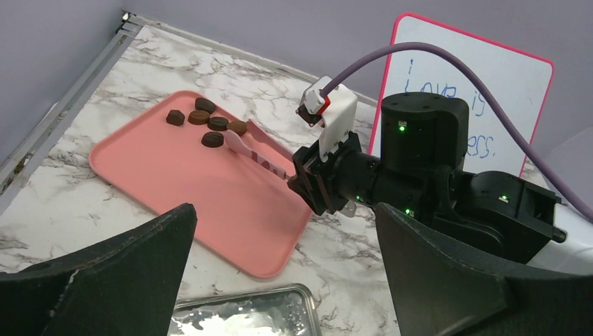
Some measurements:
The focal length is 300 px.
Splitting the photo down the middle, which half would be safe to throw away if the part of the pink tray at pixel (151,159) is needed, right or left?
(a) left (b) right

b

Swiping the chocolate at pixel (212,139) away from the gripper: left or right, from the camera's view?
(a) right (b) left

b

